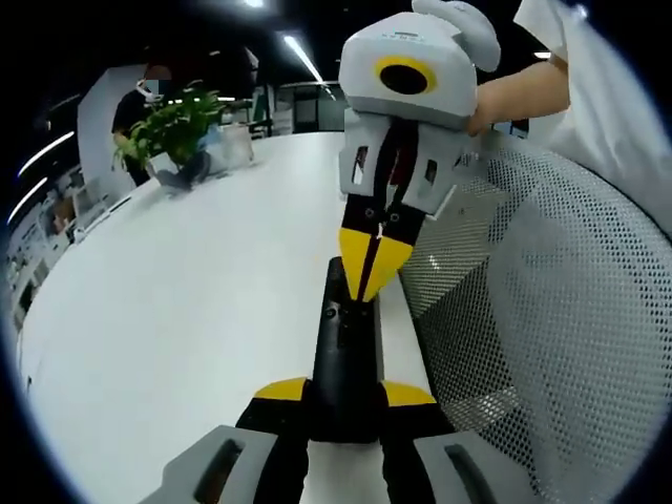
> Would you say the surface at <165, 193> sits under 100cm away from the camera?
Yep.
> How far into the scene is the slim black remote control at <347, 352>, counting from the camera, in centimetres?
It's roughly 12.6cm from the lens.
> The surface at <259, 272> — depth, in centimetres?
Estimated at 21.2cm.
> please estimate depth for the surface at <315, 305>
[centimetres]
Roughly 18.2cm.
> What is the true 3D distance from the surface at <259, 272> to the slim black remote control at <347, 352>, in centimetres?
Best guess: 13.1cm.
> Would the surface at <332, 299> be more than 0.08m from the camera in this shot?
Yep.
